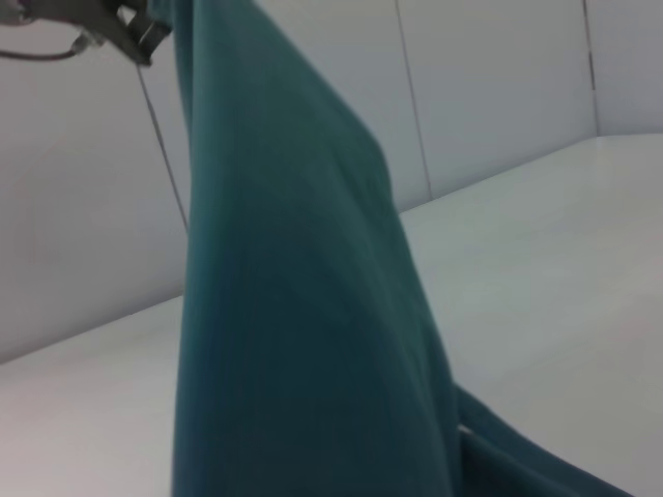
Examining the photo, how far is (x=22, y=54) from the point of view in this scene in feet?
1.990

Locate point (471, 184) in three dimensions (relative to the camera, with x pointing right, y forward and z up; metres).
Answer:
(0.194, 0.909, 0.095)

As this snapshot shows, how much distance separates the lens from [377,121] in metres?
0.813

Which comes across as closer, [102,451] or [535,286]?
[102,451]

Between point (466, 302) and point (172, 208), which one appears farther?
point (172, 208)

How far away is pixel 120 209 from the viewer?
677 mm

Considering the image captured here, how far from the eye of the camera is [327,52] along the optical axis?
2.493 ft

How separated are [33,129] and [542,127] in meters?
0.693

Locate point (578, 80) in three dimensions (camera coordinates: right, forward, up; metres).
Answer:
(0.367, 0.967, 0.260)

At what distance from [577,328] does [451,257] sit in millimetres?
220

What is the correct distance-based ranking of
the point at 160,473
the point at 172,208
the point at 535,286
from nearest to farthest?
the point at 160,473 < the point at 535,286 < the point at 172,208

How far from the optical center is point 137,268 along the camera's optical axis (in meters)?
0.698

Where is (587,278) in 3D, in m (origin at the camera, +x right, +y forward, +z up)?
(0.204, 0.515, -0.022)

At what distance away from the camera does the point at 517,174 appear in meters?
0.908

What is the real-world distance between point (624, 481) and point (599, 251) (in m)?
0.316

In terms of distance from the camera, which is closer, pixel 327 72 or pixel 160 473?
pixel 160 473

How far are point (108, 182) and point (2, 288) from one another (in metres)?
0.148

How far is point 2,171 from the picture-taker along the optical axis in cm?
61.8

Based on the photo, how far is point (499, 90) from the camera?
0.898m

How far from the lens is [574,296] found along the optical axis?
0.487m

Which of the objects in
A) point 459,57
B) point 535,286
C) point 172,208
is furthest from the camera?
point 459,57

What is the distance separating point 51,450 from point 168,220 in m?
0.313

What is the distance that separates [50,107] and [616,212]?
1.907 ft
